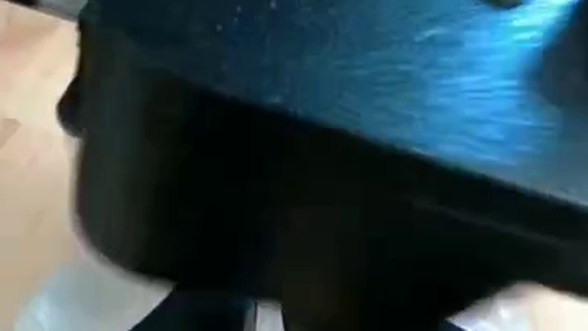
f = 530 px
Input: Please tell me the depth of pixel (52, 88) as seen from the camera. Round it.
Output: It's about 23 cm away.
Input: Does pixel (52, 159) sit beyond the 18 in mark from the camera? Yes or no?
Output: no
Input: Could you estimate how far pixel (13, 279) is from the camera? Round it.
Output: Estimated at 18 cm.
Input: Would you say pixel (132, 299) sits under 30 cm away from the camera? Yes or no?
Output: yes
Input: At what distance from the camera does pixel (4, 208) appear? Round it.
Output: Around 19 cm.
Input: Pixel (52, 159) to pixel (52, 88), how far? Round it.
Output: The distance is about 4 cm.
